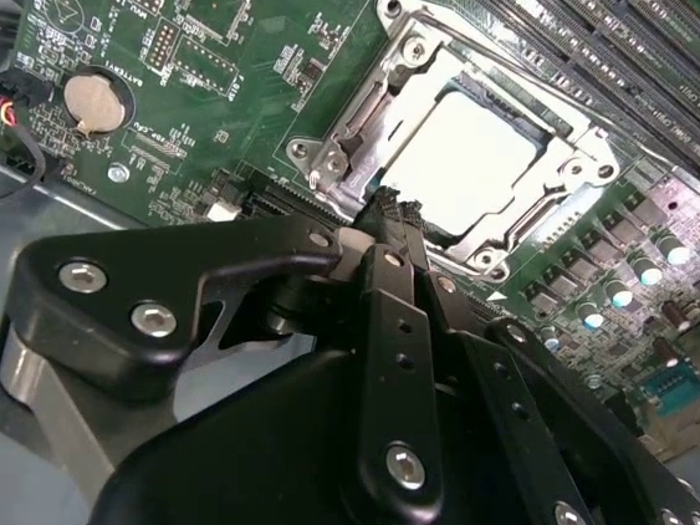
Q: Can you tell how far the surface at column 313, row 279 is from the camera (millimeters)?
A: 108 mm
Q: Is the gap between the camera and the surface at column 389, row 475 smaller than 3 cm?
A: no
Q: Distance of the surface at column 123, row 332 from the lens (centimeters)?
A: 6.6 cm
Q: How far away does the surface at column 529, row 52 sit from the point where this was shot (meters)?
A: 0.151 m
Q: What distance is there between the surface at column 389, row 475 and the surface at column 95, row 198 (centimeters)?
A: 17.5 cm
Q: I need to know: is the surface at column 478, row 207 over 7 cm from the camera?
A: yes
